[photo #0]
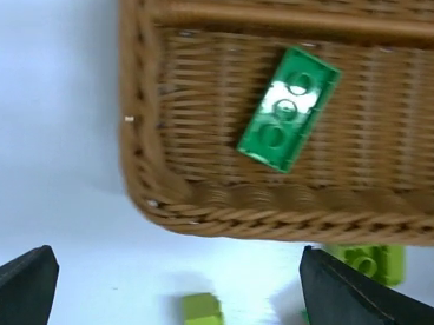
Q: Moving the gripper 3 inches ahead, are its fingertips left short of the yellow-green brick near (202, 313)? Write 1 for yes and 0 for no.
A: 0
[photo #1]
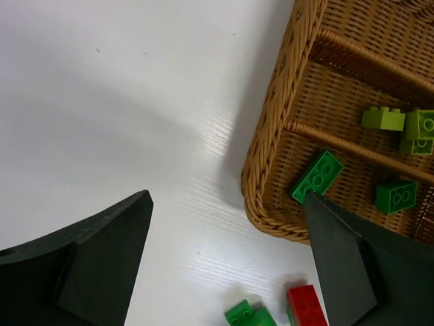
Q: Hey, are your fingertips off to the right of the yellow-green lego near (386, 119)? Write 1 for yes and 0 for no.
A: 0
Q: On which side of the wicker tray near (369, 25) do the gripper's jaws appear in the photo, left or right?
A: left
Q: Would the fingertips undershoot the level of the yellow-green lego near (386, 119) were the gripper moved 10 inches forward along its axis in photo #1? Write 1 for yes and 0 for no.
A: 0
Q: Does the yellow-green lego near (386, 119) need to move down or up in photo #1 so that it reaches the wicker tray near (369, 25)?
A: up
